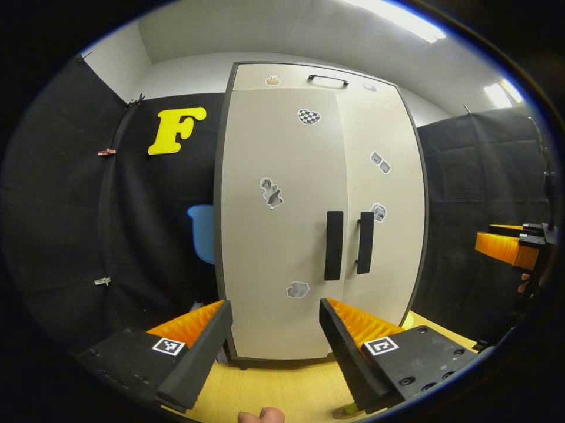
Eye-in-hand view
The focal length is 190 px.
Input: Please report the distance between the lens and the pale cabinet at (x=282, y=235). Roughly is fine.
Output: From where the picture was taken, the pale cabinet at (x=282, y=235) is about 38 centimetres away.
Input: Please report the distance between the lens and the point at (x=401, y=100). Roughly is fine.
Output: From where the picture was taken, the point at (x=401, y=100) is about 45 centimetres away.
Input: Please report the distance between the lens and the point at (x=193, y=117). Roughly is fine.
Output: From where the picture was taken, the point at (x=193, y=117) is about 86 centimetres away.
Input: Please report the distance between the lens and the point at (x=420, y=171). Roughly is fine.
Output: From where the picture was taken, the point at (x=420, y=171) is about 43 centimetres away.
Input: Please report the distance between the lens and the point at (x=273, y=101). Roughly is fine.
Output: From where the picture was taken, the point at (x=273, y=101) is about 39 centimetres away.
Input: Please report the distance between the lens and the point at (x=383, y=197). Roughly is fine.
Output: From where the picture was taken, the point at (x=383, y=197) is about 41 centimetres away.
